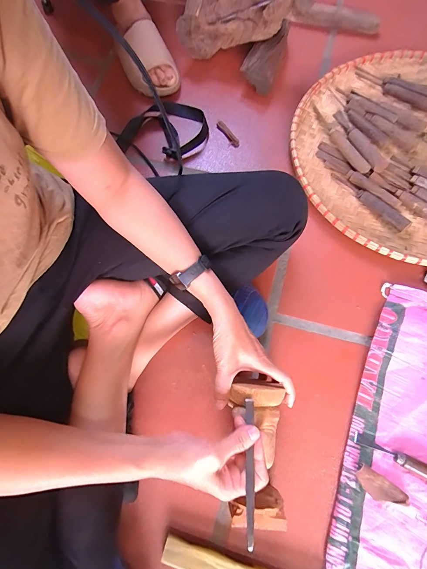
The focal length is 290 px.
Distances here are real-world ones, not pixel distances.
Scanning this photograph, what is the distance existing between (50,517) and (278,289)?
1.435 feet

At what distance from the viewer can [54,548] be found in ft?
1.01

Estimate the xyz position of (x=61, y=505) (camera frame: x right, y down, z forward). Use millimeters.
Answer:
(-169, 245, 325)

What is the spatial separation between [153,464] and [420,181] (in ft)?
2.15

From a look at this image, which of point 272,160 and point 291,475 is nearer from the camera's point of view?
point 291,475

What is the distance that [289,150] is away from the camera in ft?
1.93

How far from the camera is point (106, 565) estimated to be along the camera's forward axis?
327 mm

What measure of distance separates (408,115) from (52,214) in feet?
2.32

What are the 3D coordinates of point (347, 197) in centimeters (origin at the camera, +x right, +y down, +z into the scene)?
(26.3, -17.1, 57.2)

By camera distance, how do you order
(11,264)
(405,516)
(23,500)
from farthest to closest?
(405,516) → (23,500) → (11,264)

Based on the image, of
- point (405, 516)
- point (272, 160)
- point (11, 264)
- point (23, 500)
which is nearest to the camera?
point (11, 264)

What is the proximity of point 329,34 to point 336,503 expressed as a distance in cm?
95.2

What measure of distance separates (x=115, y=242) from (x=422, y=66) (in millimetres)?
768

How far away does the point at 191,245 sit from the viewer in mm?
391

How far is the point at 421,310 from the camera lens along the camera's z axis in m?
0.50

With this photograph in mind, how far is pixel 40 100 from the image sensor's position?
247 millimetres

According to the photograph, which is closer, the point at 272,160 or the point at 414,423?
the point at 414,423

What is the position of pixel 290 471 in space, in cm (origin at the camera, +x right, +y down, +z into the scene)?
(11.8, 28.5, 44.7)

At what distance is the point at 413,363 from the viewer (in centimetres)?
48.0

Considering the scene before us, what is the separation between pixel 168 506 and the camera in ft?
1.42

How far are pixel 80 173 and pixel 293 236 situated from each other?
0.29 m

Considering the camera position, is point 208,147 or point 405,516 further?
point 208,147

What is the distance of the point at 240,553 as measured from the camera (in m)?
0.41
